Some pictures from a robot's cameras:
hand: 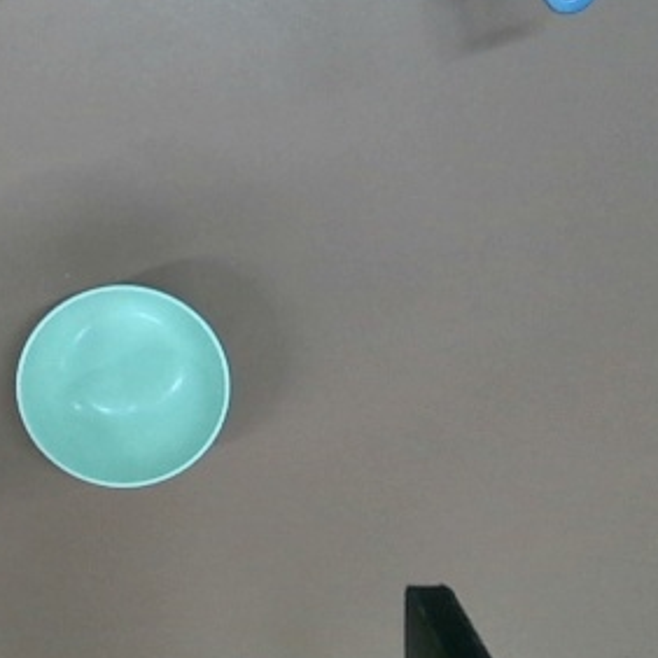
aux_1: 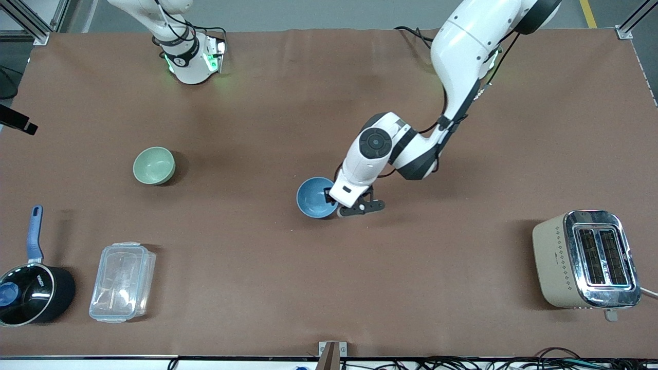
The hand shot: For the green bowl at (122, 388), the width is 138 millimetres.
